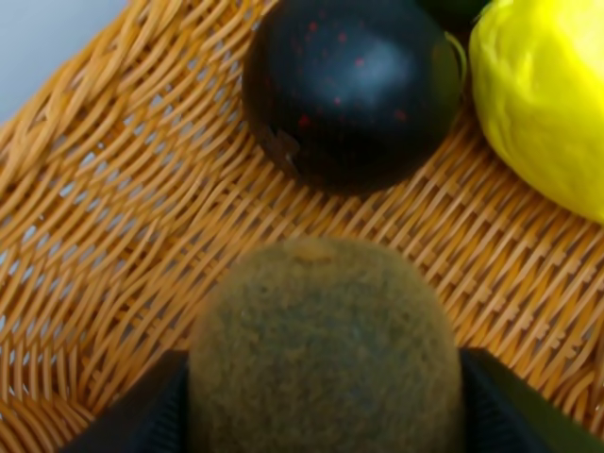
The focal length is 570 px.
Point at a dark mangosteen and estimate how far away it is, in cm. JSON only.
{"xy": [350, 89], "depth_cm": 14.2}
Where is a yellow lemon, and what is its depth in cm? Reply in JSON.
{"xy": [546, 105], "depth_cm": 15.0}
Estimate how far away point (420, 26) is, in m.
0.146
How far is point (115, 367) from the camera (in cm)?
18.0
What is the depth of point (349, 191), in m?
0.167
